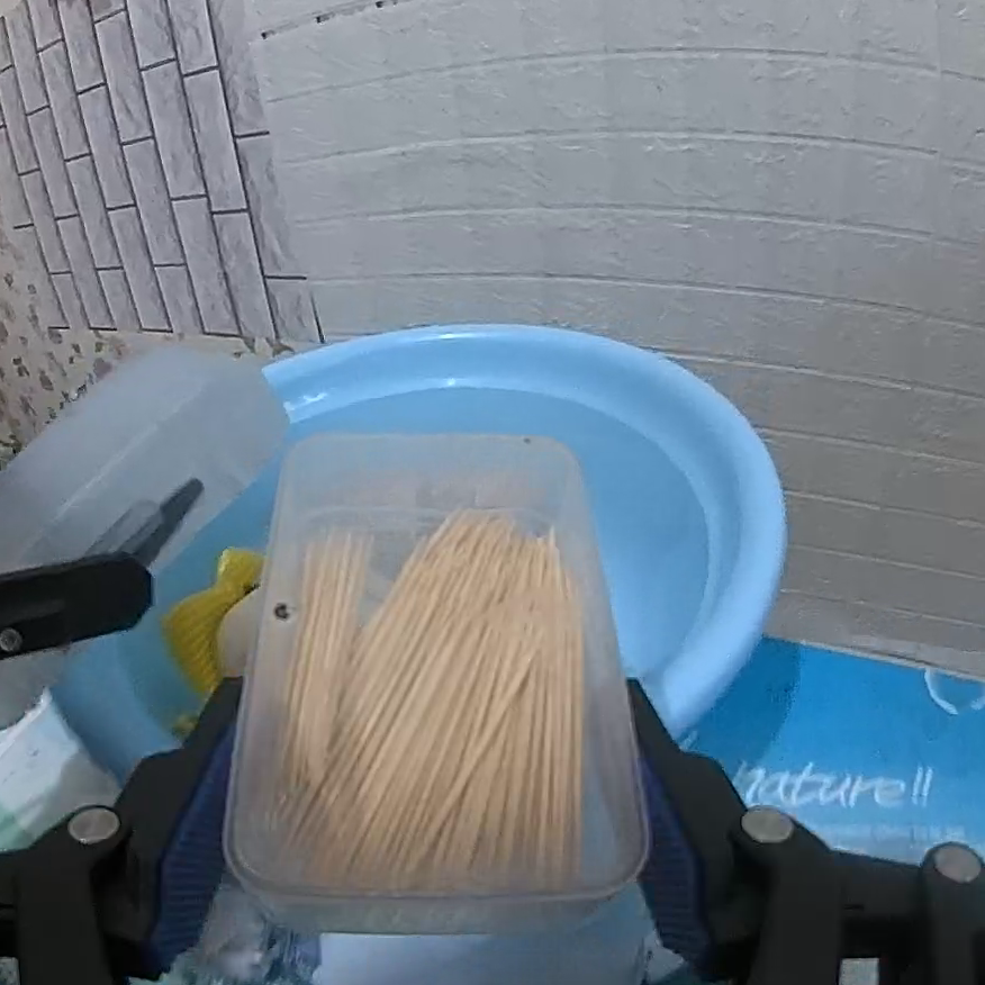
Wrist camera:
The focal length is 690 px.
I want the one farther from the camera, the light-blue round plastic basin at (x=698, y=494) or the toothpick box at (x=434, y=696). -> The light-blue round plastic basin.
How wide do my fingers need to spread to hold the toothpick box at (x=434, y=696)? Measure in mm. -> 61 mm.
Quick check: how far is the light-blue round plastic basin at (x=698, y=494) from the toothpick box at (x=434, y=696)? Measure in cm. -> 15.7 cm.
